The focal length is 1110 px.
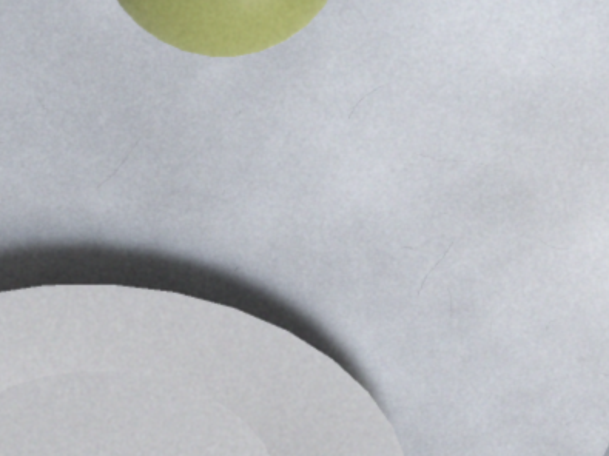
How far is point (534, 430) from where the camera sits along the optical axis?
391 mm

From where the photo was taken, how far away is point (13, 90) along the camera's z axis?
0.30 m

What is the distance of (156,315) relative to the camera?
1.083 ft

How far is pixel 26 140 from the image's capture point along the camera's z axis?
1.011ft

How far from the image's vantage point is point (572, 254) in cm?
34.6

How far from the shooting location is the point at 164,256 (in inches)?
13.20

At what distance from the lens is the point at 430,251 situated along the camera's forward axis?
341 mm

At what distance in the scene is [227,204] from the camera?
32.6 cm

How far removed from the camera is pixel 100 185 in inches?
12.54
